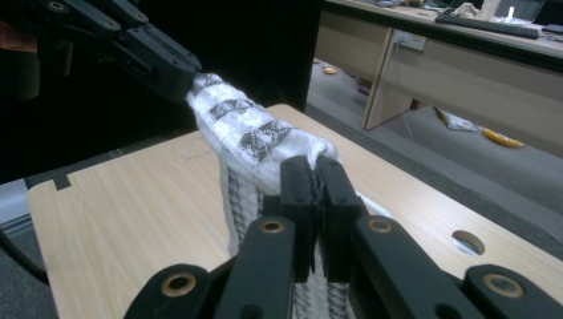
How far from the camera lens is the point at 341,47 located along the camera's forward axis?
1871 millimetres

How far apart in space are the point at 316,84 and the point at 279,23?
43.13 inches

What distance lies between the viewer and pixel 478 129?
2071 mm

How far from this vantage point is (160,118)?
1.356m

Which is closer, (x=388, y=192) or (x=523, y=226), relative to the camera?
(x=388, y=192)

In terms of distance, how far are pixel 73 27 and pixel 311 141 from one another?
0.129 m

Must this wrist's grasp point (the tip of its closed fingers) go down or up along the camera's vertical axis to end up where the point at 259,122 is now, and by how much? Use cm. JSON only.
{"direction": "up", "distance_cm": 2.4}

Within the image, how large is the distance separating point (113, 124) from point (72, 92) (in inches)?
8.12

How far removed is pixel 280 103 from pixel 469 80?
3.273 feet

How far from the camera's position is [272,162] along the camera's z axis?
116 mm

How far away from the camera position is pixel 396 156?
174.8cm

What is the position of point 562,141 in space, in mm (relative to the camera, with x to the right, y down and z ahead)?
(1223, -77, 1249)

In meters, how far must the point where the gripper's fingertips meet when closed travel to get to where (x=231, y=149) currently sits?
0.039

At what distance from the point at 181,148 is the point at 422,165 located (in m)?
1.494

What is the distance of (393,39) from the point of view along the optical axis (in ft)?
5.222

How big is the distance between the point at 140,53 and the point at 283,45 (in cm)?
152.6

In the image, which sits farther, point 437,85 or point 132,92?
point 437,85

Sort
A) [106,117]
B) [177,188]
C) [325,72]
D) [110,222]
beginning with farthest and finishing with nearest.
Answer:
[325,72], [106,117], [177,188], [110,222]

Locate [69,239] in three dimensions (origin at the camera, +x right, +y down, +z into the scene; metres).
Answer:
(-0.310, 0.118, 0.420)

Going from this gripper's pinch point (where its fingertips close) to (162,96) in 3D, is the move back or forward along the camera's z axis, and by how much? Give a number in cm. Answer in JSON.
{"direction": "forward", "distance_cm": 5.2}

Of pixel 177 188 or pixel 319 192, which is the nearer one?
pixel 319 192

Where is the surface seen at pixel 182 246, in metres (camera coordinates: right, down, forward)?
(-0.145, 0.129, 0.425)

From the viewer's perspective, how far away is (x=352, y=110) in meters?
2.162

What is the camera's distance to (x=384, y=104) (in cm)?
191.3

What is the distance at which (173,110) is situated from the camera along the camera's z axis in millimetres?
1377

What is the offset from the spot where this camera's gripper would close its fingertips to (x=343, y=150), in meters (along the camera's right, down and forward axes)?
(0.131, -0.025, 0.539)

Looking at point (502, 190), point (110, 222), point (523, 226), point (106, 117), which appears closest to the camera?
point (110, 222)
